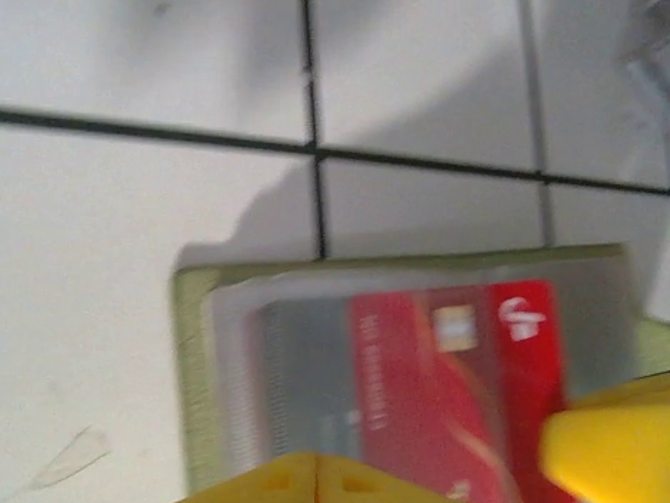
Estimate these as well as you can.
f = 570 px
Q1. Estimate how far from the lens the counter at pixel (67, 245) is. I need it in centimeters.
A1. 11.6 cm

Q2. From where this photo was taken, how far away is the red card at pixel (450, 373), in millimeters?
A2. 141 mm

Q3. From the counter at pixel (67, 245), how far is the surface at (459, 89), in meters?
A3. 0.135 m

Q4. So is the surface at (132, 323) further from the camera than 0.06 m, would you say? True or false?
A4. true

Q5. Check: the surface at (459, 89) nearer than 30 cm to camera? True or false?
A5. true

